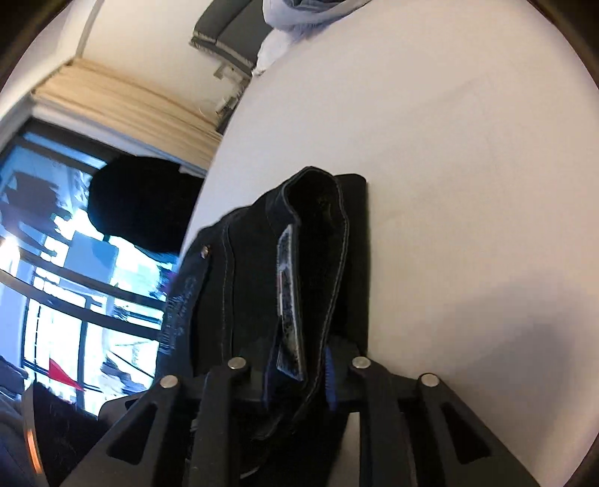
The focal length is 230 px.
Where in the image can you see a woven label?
[288, 299]

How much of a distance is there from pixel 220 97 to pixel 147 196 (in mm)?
1275

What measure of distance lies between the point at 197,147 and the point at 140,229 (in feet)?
2.814

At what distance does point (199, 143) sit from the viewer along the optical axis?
154.3cm

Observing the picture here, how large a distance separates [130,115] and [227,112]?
793mm

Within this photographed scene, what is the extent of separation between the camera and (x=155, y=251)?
1.141 meters

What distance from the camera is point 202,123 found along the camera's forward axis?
5.179 ft

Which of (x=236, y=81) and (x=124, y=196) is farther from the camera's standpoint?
(x=236, y=81)

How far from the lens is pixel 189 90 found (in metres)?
1.489

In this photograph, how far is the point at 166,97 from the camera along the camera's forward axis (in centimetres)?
137.3

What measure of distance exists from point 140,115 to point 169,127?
279 millimetres

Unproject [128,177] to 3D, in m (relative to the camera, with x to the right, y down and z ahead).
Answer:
(-0.922, -0.449, 0.958)

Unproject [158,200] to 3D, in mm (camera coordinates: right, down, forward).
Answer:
(-749, -318, 1052)

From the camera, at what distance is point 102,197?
0.880 m

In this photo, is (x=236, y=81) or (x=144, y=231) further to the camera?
(x=236, y=81)

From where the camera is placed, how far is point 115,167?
915mm

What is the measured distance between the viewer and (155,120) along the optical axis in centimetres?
128.7
